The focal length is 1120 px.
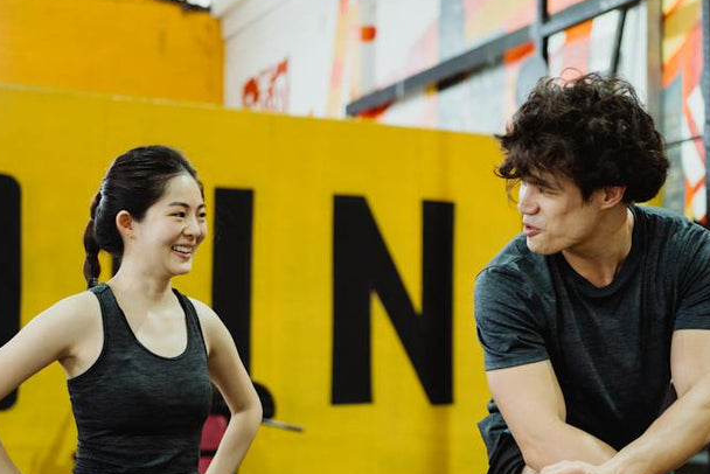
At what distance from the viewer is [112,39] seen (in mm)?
14085

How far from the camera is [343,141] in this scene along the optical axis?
596 cm

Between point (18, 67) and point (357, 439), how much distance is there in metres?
9.12

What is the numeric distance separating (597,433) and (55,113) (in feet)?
13.6

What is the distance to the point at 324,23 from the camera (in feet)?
37.8

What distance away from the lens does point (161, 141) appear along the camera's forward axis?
5.55 meters

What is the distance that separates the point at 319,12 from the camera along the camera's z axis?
38.1 ft

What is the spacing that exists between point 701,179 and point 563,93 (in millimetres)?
5089

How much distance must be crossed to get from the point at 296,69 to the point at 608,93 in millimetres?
10729

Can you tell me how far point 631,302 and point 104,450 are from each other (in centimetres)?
83

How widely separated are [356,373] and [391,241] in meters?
0.73

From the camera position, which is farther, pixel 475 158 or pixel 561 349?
pixel 475 158

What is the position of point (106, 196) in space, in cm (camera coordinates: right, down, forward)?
(-40, -6, 182)

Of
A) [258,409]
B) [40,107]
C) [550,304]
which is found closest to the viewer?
[550,304]

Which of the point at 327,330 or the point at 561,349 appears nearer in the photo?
the point at 561,349

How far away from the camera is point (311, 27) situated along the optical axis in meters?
11.8

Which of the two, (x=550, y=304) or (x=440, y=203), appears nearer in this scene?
(x=550, y=304)

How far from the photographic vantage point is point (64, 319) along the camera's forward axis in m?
1.67

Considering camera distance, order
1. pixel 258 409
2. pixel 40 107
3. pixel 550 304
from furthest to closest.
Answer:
pixel 40 107, pixel 258 409, pixel 550 304

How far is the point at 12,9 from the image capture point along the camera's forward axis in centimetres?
1356

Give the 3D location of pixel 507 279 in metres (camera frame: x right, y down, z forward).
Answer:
(0.23, 0.06, 1.70)

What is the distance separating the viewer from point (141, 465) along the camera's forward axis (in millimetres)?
1690

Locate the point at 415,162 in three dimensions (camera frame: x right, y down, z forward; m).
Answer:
(0.33, -0.40, 6.11)
